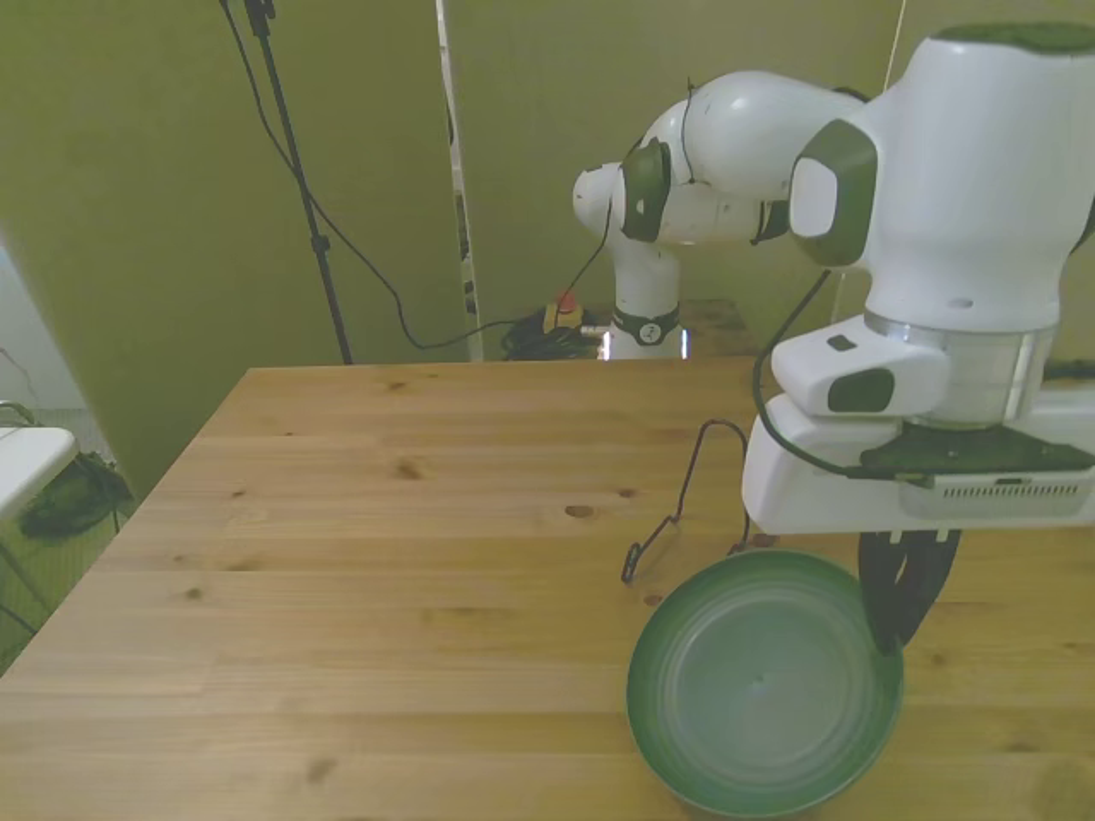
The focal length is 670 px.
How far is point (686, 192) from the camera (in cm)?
72.2
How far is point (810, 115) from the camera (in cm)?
53.9
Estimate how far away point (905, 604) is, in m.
0.406
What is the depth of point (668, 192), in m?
0.727
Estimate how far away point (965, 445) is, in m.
0.358
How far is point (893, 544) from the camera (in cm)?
38.7
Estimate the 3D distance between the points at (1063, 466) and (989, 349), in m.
0.105
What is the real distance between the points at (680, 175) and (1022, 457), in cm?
46.4
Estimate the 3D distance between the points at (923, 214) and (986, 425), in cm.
11.4
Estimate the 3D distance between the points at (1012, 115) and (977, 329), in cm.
9.1
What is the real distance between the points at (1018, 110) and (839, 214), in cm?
9.4
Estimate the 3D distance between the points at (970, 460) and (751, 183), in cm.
31.9
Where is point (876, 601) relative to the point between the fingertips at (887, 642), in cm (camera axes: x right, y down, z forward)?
-1.7, -3.3, -2.2
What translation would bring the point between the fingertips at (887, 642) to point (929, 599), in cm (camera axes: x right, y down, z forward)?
1.2, -3.5, -2.7
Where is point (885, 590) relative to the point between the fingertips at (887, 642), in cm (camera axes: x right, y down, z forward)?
-1.5, -4.1, -2.8
